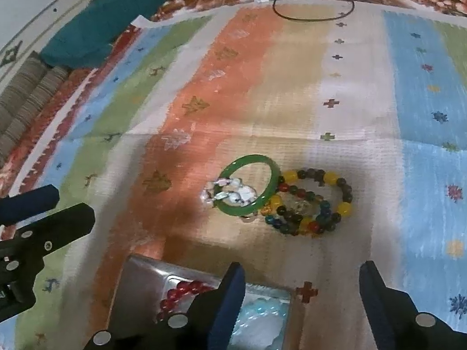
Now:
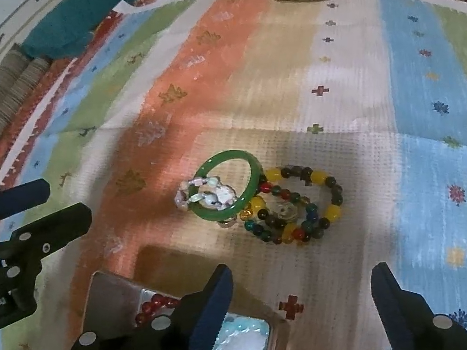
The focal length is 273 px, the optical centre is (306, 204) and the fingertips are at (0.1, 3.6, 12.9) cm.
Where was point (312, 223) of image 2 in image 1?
[325, 218]
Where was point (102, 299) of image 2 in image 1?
[129, 287]
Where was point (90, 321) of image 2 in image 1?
[117, 307]
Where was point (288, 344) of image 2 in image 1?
[303, 326]
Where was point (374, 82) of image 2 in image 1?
[381, 94]
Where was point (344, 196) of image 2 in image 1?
[354, 195]
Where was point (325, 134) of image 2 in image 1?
[336, 141]
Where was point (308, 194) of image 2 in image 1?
[321, 193]
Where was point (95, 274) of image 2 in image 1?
[127, 262]
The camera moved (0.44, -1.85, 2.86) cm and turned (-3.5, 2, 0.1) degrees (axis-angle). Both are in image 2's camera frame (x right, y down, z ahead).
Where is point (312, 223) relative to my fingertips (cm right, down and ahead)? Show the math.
Same point in image 1: (325, 218)
Lens distortion: small
Corrected for the turn = (325, 218) rotated by (3.5, -2, -0.1) degrees = (315, 201)
Shift in y = 201 - 223 = -22 px
Pixels from centre = 201 - 204 = -3 px
Depth = (focal length * move down - pixels from centre * move ahead) / shift = (273 * (-1.85) - (-3) * 2.86) / (-22) = (-505.05 - (-8.58)) / (-22) = -496.47 / (-22) = 22.6 cm
Right of the camera = (x - centre x) * depth / focal length = (312 - 306) * 22.6 / 273 = 0.5 cm
Down from the camera = (y - centre y) * depth / focal length = (223 - 204) * 22.6 / 273 = 1.6 cm
Offset = (right, down, depth) - fingertips = (0.5, 1.6, 22.6) - (0.1, 3.6, 12.9) = (0.4, -2.0, 9.7) cm
Between the fingers? no
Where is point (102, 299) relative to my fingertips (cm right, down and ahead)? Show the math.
Same point in image 1: (129, 287)
Lens distortion: too large to triangulate
Estimated depth ~ 15.1 cm
Right of the camera ~ -15.2 cm
Down from the camera ~ 7.1 cm
Offset = (right, down, depth) - fingertips = (-15.2, 7.1, 15.1) - (0.1, 3.6, 12.9) = (-15.3, 3.5, 2.2) cm
Between the fingers? no
